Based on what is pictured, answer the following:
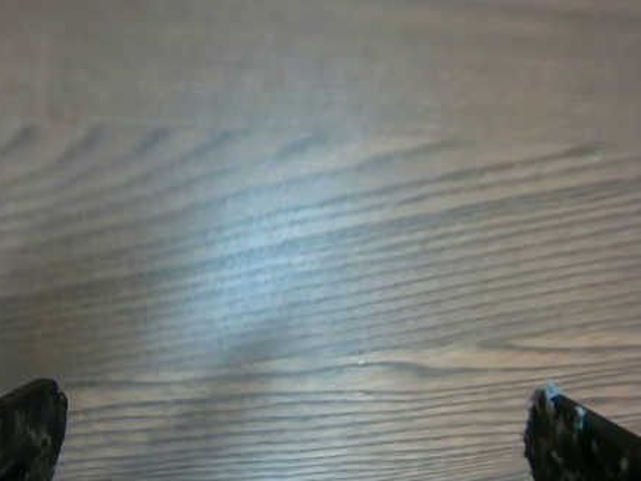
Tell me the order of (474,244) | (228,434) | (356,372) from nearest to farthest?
(228,434)
(356,372)
(474,244)

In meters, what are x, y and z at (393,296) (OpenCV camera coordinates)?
(0.040, 0.031, 0.264)

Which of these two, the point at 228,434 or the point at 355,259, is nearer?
the point at 228,434

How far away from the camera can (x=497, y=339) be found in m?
0.280

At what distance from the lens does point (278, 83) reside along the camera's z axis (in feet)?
0.849

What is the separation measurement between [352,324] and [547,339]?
0.411 feet

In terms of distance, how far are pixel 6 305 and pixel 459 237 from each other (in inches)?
9.27

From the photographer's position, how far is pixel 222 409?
0.231 m

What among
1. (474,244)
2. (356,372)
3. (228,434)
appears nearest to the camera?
(228,434)

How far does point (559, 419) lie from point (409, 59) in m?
0.242

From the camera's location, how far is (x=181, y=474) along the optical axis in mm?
223

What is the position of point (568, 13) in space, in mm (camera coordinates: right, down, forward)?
(166, -152, 324)

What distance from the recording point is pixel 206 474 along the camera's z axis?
0.741 feet

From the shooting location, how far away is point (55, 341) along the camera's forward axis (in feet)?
0.698

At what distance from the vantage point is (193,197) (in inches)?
9.39

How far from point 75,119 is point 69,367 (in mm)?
117

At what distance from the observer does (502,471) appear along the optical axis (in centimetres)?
27.2

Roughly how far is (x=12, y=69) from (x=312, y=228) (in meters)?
0.165

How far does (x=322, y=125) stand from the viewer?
0.865ft

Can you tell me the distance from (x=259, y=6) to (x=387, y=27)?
0.250ft

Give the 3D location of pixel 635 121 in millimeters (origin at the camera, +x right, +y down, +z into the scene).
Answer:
(214, -81, 331)

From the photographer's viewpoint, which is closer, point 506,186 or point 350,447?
point 350,447
